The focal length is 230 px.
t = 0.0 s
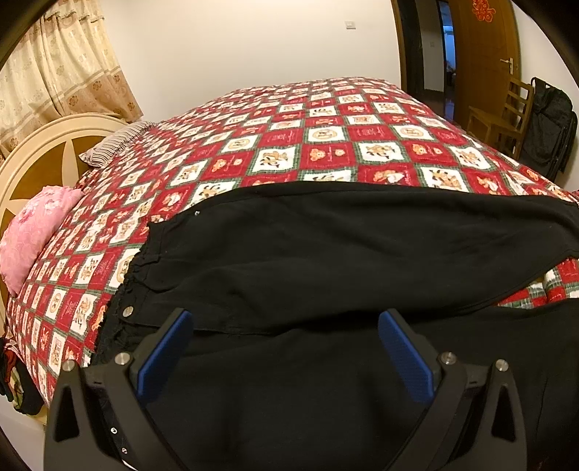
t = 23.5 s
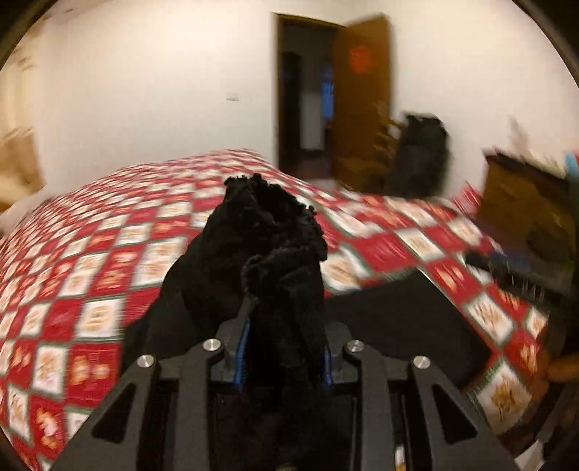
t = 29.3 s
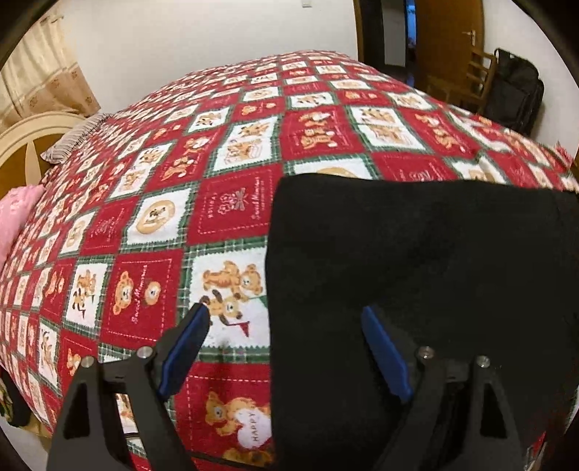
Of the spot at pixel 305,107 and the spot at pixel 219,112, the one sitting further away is the spot at pixel 219,112.
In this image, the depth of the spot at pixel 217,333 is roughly 135 mm.
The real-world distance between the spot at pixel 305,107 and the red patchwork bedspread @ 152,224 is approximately 292 mm.
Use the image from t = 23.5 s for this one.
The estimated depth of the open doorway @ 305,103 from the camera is 3591 mm.
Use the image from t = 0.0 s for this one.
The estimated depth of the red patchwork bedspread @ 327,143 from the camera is 403 mm.
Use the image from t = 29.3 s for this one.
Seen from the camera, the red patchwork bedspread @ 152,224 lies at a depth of 210 mm.
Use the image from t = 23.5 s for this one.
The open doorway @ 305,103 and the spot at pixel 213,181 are 3691 mm apart.
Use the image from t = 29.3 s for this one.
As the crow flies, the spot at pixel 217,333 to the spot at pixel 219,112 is 403 mm.
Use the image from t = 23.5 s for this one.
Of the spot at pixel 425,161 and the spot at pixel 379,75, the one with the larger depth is the spot at pixel 379,75.
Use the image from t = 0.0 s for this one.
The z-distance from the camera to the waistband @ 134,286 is 219 mm.
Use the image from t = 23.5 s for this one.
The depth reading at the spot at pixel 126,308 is 248 mm.
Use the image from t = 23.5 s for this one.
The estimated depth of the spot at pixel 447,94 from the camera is 1120 mm.
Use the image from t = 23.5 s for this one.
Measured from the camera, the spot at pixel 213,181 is 714 mm away.
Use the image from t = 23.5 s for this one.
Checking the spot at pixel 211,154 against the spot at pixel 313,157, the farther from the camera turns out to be the spot at pixel 313,157.
